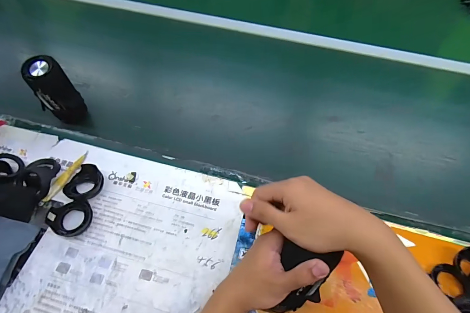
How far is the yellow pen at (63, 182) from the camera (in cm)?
50.6
